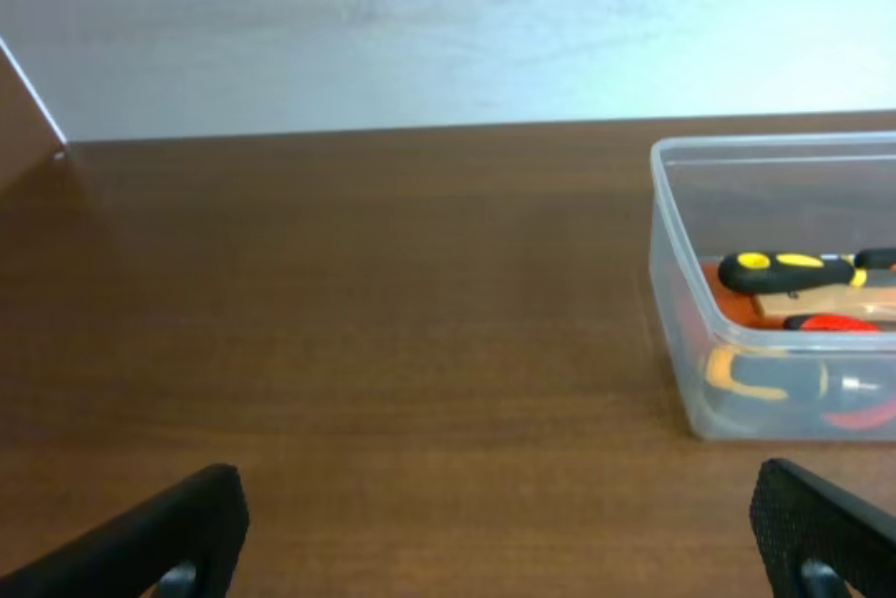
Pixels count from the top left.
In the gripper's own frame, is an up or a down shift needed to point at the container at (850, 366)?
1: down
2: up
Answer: 1
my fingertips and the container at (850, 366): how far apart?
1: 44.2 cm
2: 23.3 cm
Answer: 2
